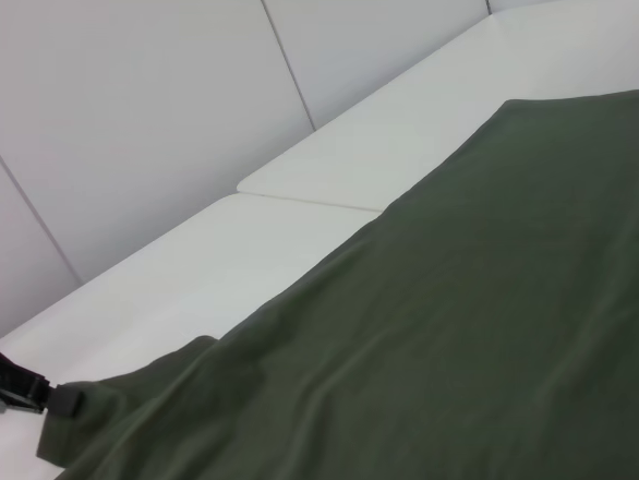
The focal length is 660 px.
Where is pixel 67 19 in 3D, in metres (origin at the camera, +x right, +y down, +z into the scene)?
(-0.297, -0.260, 0.788)

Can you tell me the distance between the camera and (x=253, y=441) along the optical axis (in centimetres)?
40.6

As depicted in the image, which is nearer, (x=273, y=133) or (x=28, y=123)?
(x=28, y=123)

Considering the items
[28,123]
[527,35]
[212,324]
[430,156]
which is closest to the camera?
[212,324]

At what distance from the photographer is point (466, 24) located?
1083mm

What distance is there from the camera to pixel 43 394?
520 mm

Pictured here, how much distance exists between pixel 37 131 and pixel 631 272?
67.4cm

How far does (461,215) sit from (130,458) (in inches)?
12.44

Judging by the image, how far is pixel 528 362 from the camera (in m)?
0.374

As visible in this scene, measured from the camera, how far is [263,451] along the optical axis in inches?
15.60

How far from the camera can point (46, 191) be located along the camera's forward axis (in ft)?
2.684

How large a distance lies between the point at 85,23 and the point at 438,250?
1.764ft

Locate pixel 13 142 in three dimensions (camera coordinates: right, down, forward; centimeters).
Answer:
(-35.9, -11.5, 78.7)

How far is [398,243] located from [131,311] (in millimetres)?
280

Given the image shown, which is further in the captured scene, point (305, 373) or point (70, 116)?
point (70, 116)

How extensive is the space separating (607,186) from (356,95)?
0.567m

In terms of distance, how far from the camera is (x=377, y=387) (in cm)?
40.5

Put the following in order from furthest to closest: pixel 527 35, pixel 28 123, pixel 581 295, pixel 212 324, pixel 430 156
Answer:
pixel 527 35, pixel 28 123, pixel 430 156, pixel 212 324, pixel 581 295

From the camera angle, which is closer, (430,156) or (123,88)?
(430,156)

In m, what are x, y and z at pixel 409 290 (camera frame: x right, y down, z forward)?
(0.066, 0.037, 0.485)

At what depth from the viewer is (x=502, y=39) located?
3.144 feet

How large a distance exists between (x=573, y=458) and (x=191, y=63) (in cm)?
71.7

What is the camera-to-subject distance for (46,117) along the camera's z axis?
800 millimetres
